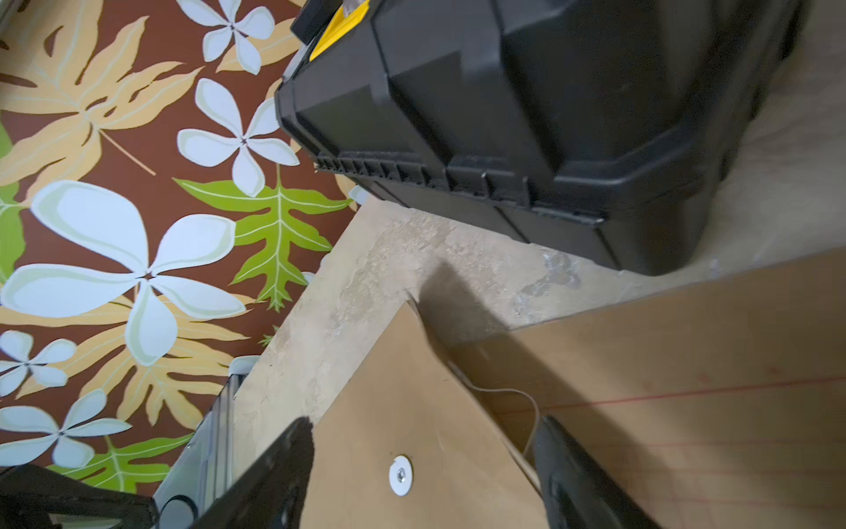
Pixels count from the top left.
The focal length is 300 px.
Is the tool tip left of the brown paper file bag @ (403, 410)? no
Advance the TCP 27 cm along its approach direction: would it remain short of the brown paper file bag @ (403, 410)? no
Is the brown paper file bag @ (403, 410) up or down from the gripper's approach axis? down
